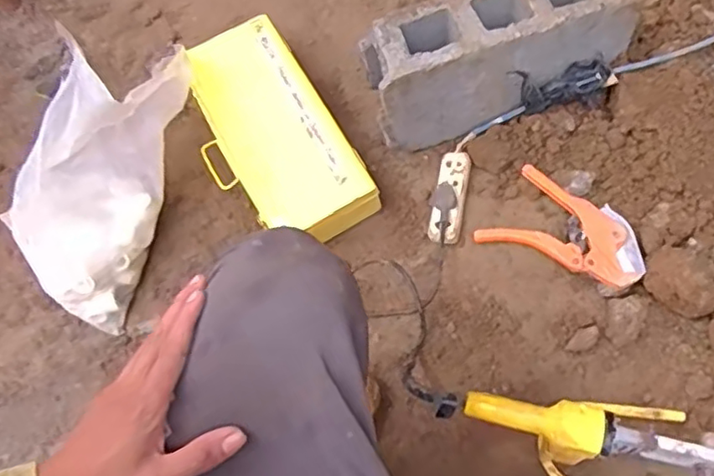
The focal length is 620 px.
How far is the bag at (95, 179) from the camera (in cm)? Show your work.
Edge pixels: (178, 45), (94, 327)
Actual size ≈ 40.8 cm
Apparent size = √((178 - 94)² + (327 - 45)²) = 294 px
Depth = focal length × actual size / apparent size = 620 × 40.8 / 294 = 86.0 cm
